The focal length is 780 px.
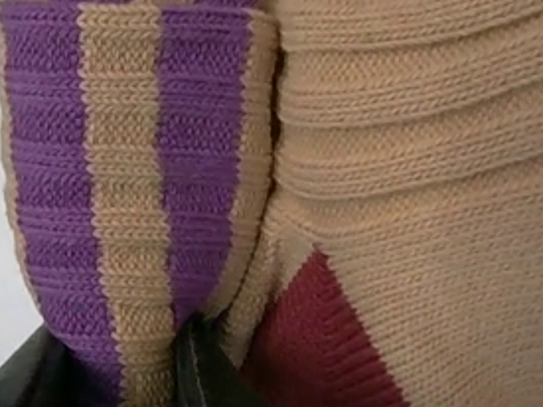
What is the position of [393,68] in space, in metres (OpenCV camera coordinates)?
(0.017, -0.019, 0.112)

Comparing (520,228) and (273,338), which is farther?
(273,338)

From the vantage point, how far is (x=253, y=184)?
122mm

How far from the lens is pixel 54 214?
0.370 ft

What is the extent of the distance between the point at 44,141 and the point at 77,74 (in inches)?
0.44

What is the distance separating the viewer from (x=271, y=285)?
0.428ft

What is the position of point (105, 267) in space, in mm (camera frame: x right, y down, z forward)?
(-25, 10, 115)

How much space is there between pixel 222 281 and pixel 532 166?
4.8cm

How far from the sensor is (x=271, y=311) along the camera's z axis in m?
0.13

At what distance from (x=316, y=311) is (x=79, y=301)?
0.04 m

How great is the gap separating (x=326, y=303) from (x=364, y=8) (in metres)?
0.04

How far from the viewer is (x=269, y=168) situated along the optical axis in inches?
4.91

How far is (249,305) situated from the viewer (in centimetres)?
13.0

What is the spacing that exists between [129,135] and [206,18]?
2.0 centimetres

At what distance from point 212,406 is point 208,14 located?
0.05m

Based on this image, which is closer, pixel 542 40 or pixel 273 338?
pixel 542 40

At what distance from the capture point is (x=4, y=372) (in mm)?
107

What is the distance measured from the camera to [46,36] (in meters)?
0.11

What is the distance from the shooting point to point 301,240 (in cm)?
12.5

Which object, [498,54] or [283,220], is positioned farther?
[283,220]

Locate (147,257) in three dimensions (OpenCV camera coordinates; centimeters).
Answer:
(-1.9, 0.8, 11.6)
